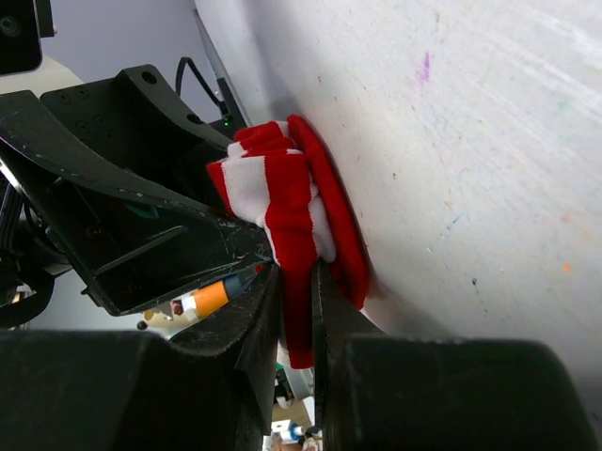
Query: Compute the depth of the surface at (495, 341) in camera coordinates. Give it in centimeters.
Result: 3.4 cm
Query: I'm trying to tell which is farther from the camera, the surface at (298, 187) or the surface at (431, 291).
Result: the surface at (298, 187)
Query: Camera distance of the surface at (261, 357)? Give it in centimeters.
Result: 8.8 cm
